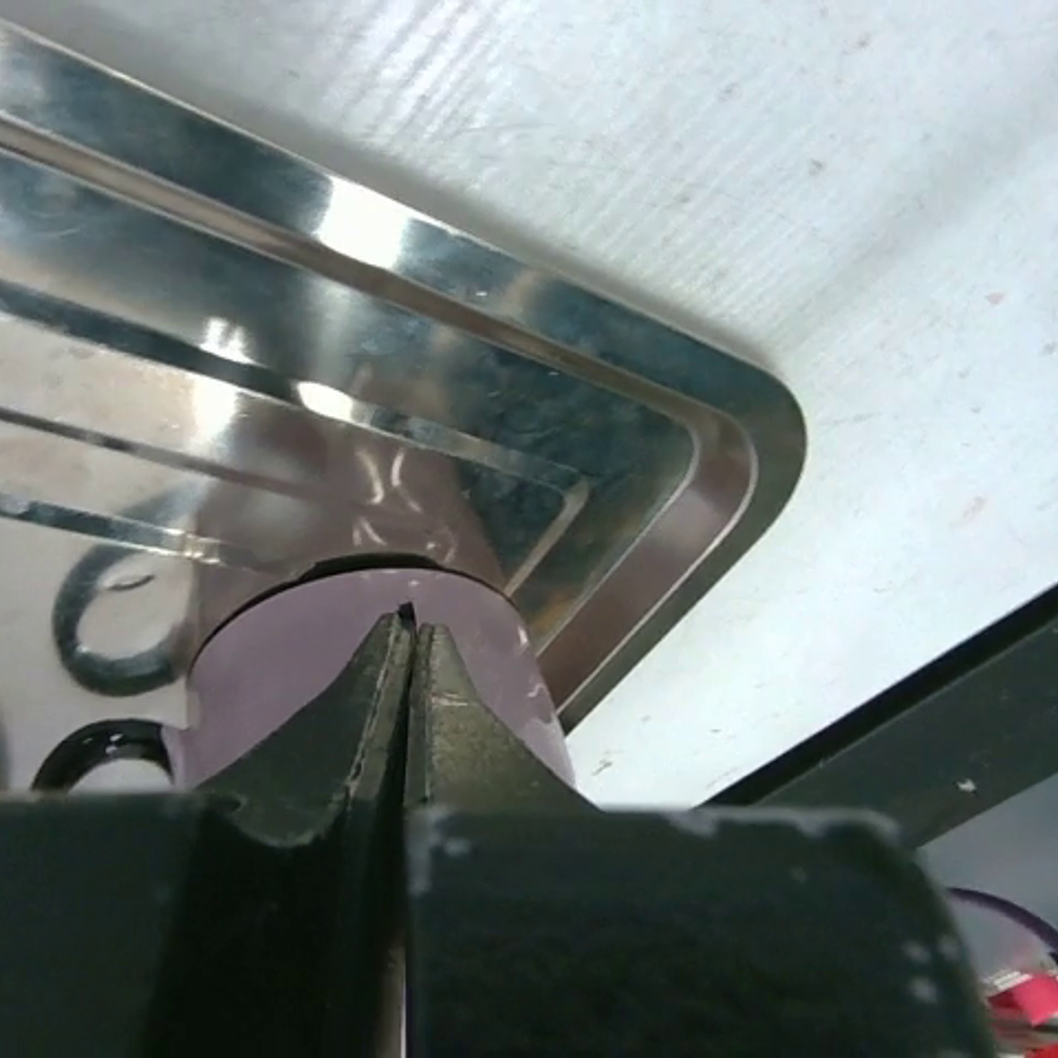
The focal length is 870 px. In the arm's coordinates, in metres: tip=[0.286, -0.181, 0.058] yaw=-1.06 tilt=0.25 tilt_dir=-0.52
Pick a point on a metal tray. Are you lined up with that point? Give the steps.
Metal tray: at (40, 285)
Spot straight below the gripper: (378, 475)
Gap right in the image ~ -0.052 m
Gap up in the image ~ 0.050 m
Image right, in the arm's axes = (cos(yaw), sin(yaw)) = (cos(-1.06), sin(-1.06)) = (0.489, -0.872)
Image up, in the arm's axes = (-sin(yaw), cos(yaw)) = (0.872, 0.489)
Move = gap right * image right + gap up * image up = -0.052 * (0.489, -0.872) + 0.050 * (0.872, 0.489) = (0.018, 0.070) m
Target = tip + move = (0.286, -0.181) + (0.018, 0.070) = (0.304, -0.111) m
Length of the move = sqrt(0.018**2 + 0.070**2) = 0.072 m
Lined up (within 0.02 m)? 0.072 >= 0.02, so no
